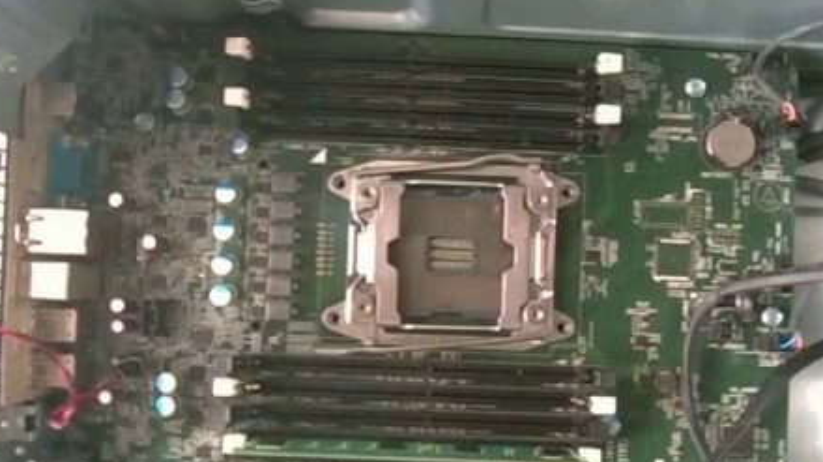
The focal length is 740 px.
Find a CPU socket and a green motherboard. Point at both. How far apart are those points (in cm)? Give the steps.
CPU socket: pixel (453, 238), depth: about 30.6 cm
Green motherboard: pixel (229, 154), depth: about 30.8 cm
Offset across the image: about 10.0 cm
Depth offset = 30.8 - 30.6 = 0.2 cm
Straight-line distance = sqrt(offset across the image^2 + depth offset^2) = sqrt(10.0^2 + 0.2^2) = 10.0 cm
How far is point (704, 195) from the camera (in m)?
0.310
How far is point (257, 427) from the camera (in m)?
0.300
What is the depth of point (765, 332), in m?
0.308
